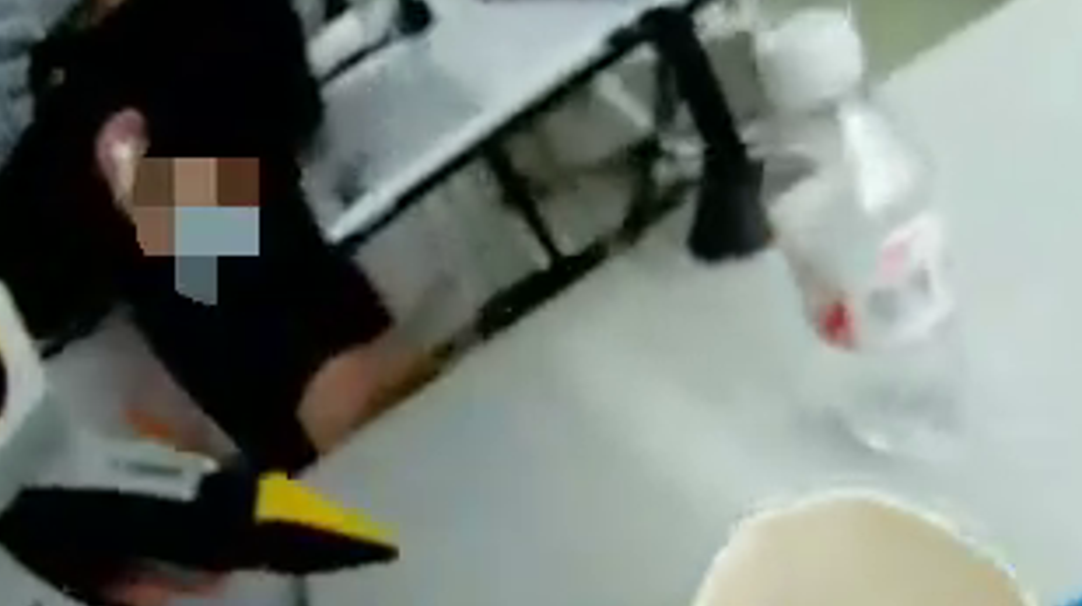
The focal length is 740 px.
If you swept your eyes down from the top edge of the picture, which of the bottle @ (x=859, y=239) or the paper cup would you come to first? Answer: The bottle
For someone standing behind the camera and looking the same way, is the paper cup to their left or right? Answer: Right
Considering only the bottle @ (x=859, y=239) and the paper cup, is the bottle @ (x=859, y=239) in the foreground or the background? Answer: The background
Suppose the bottle @ (x=859, y=239) and the paper cup were shifted, keeping their distances from the camera, so it looked straight through both. Which would be in front, the paper cup or the bottle @ (x=859, y=239)? Answer: The paper cup
If something struck the bottle @ (x=859, y=239) on its right as seen in the photo, would the bottle @ (x=859, y=239) move toward the edge or the middle of the frame? Answer: The middle
If I flick the bottle @ (x=859, y=239) sideways toward whichever left-or-right border of the image is closest, does it go right or left? Answer: Right
